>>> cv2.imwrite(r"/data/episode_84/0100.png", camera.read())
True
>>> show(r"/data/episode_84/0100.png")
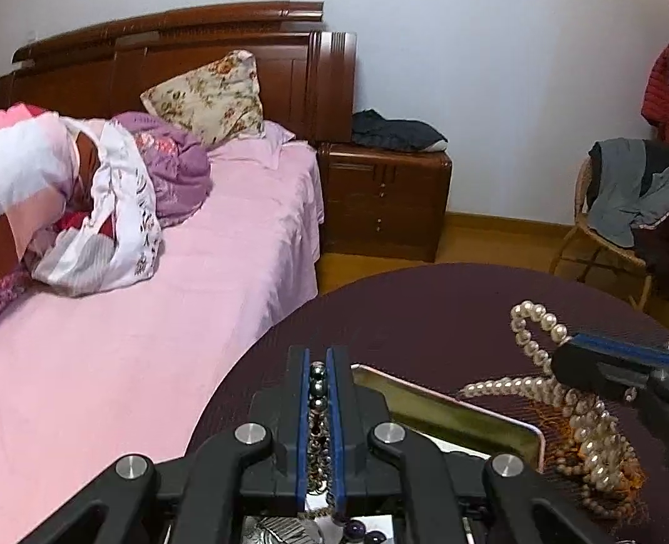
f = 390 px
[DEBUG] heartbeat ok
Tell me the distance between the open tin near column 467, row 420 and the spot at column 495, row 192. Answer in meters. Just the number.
1.96
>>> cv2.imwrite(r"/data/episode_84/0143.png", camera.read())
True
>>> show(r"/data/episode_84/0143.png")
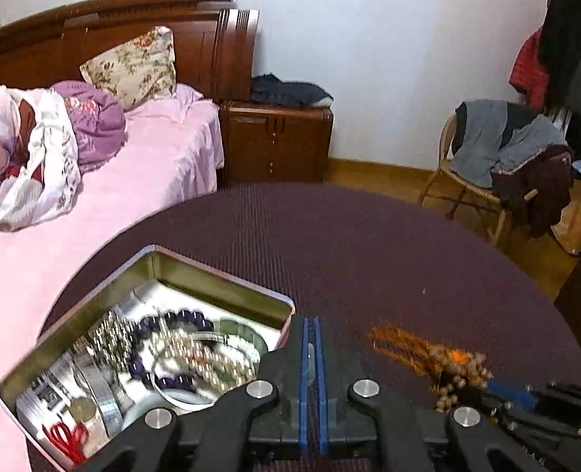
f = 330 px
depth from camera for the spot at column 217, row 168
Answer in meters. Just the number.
1.45
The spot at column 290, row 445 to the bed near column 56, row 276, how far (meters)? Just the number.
0.60
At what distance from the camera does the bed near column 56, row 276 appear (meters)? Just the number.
0.48
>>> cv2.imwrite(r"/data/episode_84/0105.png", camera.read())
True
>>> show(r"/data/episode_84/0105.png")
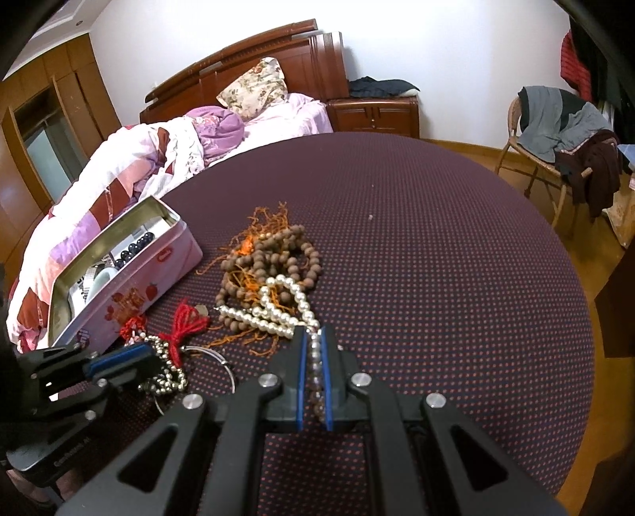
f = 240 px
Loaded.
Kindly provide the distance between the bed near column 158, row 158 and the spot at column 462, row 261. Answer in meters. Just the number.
1.07
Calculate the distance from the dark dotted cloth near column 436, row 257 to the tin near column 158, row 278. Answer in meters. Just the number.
0.24
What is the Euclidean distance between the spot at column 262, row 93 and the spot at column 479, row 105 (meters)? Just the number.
1.50
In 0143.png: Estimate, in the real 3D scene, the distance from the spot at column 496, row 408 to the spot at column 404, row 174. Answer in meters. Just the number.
2.12
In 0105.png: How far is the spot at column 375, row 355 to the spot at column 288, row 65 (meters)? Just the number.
1.71
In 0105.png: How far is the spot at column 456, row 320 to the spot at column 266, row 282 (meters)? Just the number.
0.13
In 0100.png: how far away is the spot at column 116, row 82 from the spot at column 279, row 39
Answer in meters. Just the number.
0.79
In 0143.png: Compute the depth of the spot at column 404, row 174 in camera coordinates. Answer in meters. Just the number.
2.13
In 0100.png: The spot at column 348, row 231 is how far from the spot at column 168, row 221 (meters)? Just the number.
0.90
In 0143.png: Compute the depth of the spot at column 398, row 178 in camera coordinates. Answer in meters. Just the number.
2.12
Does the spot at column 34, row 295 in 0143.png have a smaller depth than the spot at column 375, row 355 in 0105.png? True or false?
False
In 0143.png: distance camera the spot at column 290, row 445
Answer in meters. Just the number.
0.06
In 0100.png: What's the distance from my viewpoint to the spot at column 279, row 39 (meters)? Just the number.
1.41
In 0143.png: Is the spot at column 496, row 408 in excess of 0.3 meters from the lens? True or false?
False
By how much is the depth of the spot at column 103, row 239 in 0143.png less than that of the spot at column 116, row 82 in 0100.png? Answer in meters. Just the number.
0.83
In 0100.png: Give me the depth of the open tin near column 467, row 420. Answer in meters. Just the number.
0.24
